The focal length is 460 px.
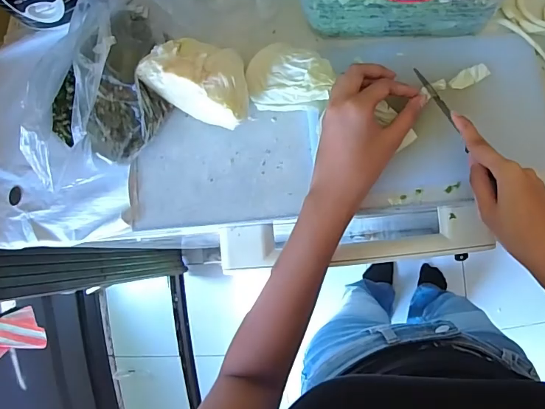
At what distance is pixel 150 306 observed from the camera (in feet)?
4.653

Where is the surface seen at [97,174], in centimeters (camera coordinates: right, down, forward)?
(-17.2, -2.8, 41.6)

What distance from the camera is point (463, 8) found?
353mm

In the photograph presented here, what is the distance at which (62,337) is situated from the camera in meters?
1.414

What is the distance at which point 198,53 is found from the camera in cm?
39.4

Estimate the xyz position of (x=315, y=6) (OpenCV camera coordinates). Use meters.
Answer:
(0.031, -0.177, 0.381)

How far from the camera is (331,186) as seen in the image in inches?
15.11

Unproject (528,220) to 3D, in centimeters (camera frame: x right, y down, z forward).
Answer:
(19.8, 1.2, 31.3)

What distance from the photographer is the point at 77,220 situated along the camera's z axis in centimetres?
47.0

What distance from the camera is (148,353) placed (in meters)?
1.404

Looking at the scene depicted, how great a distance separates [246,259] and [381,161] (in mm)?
170

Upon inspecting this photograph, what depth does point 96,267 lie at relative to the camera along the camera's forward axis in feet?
3.115

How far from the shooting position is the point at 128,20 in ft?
1.456
